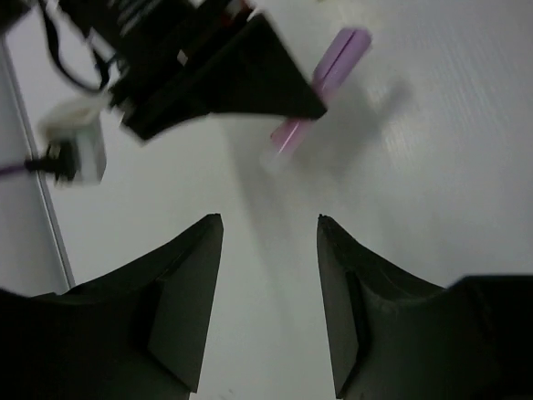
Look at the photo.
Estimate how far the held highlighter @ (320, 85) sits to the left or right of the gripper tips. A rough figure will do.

34 mm to the right

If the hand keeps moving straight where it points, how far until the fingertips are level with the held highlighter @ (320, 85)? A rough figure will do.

128 mm

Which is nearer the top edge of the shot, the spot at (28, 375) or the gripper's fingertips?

the gripper's fingertips

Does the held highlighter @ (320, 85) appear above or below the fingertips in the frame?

above

